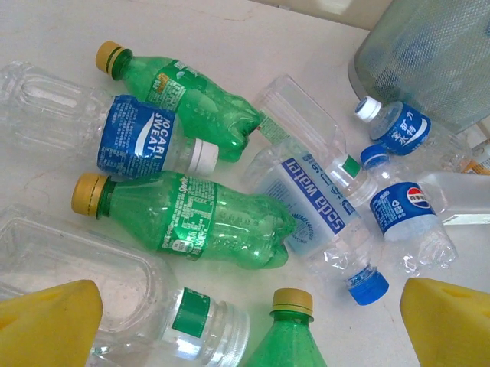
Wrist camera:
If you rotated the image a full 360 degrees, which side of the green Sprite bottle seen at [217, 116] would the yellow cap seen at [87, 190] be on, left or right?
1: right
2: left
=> 2
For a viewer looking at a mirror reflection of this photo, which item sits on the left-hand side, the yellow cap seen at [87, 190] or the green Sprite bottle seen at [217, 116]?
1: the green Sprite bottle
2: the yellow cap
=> 1
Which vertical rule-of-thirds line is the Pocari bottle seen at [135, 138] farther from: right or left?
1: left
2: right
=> 2
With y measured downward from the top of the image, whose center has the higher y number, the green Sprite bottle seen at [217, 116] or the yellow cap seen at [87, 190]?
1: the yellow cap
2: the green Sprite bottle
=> 1
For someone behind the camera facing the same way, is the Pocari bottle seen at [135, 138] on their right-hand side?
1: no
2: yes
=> 1
